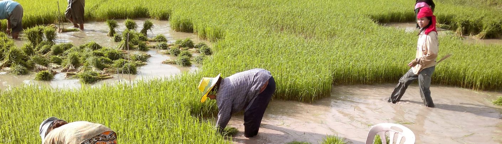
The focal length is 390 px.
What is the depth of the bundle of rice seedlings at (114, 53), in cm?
647.7
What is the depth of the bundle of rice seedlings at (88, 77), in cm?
539.8
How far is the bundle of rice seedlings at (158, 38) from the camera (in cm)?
780.5
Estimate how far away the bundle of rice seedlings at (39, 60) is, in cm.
598.4
